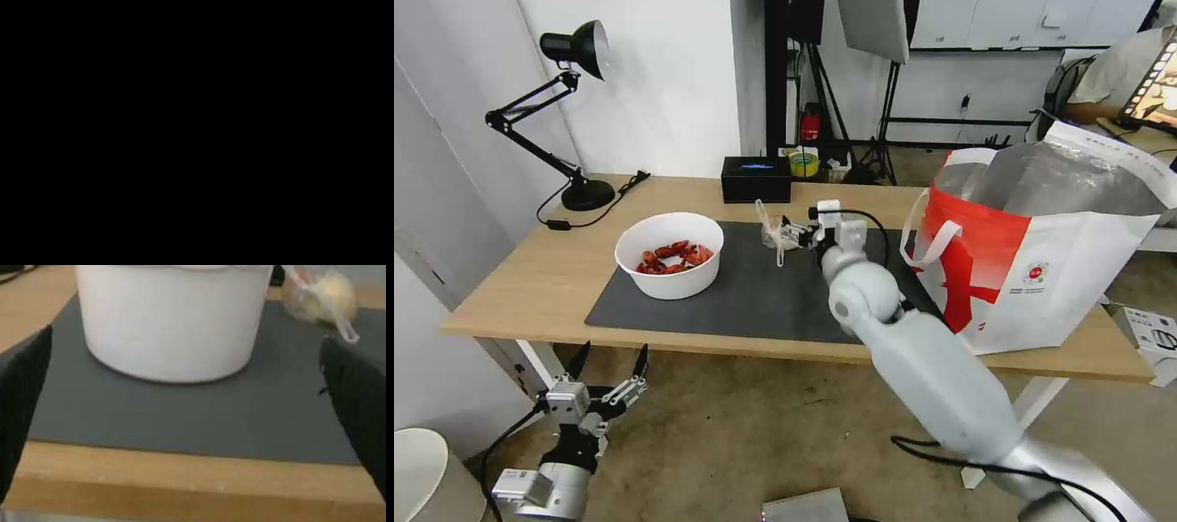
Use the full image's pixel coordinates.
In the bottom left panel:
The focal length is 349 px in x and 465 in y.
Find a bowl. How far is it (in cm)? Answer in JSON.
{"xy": [171, 300], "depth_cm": 30.6}
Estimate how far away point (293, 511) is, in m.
0.248
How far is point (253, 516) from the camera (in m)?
0.251
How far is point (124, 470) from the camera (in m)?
0.254
